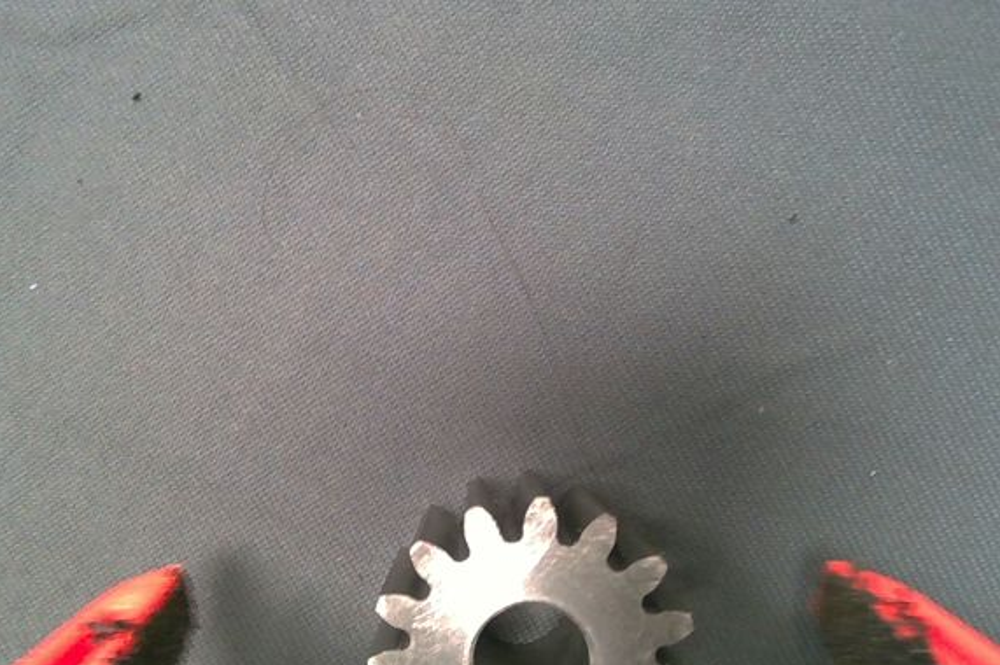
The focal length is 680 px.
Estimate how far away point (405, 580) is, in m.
0.090
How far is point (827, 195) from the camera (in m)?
0.105
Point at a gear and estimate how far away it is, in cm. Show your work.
Position in the image: (533, 569)
Endpoints: (375, 655), (655, 655)
Size in pixels = 655 - 375 = 280 px
True size ≈ 3.6 cm
Depth = focal length × true size / size in pixels = 680 × 3.6 / 280 = 8.7 cm
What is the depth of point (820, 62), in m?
0.103
